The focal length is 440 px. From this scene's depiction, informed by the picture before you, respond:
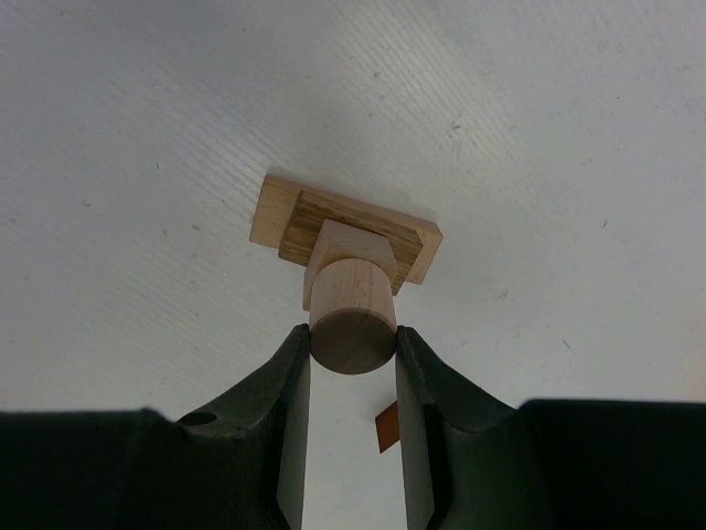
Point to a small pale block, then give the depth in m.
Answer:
(344, 248), 0.167 m

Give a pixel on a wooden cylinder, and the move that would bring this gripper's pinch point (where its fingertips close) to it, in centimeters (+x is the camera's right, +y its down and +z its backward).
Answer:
[353, 320], offset (-0.1, -0.3, 1.8)

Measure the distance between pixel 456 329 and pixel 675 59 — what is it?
16.3 cm

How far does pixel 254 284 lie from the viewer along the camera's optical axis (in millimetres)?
228

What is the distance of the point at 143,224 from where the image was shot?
0.208 m

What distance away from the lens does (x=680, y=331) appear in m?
0.262

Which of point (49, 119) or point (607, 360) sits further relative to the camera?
point (607, 360)

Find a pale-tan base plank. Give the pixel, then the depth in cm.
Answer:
[273, 216], 19.9 cm

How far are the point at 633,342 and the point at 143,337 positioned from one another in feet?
0.949

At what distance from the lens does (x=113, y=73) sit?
17.5cm

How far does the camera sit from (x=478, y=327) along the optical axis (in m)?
0.250

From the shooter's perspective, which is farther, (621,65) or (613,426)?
(621,65)

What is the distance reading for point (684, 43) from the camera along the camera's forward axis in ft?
0.599

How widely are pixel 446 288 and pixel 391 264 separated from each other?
0.077m

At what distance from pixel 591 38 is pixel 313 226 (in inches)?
5.56

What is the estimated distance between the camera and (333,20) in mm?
171

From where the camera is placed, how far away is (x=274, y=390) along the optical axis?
0.088 meters

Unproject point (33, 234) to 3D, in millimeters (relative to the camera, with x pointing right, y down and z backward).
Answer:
(-158, -18, -206)

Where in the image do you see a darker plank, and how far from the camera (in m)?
[405,239], 0.193 m

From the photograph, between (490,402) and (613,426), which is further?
(490,402)

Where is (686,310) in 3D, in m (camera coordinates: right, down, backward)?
(0.193, 0.023, -0.254)
